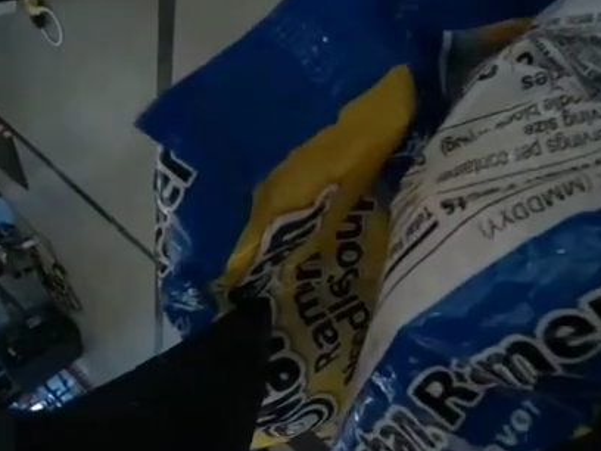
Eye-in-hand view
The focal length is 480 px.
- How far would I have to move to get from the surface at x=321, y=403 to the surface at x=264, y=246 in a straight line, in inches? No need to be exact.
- 2 inches.
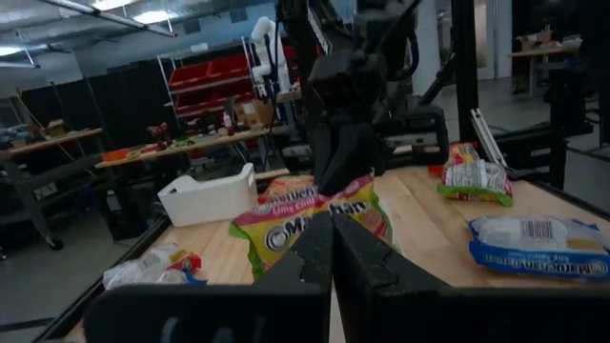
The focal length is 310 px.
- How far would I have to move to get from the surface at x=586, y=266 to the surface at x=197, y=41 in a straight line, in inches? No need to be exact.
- 184 inches.
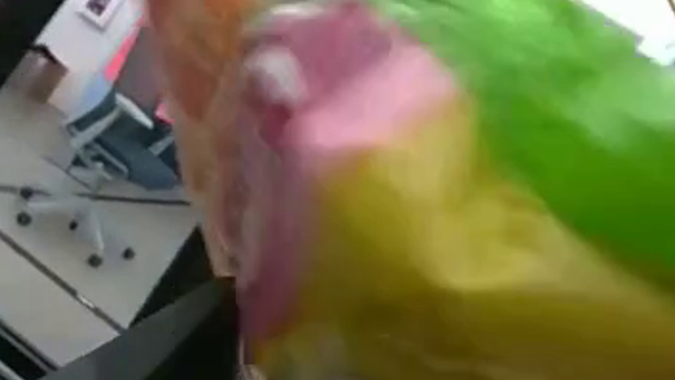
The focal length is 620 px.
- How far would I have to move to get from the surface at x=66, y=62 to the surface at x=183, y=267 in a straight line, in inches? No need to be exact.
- 204 inches.
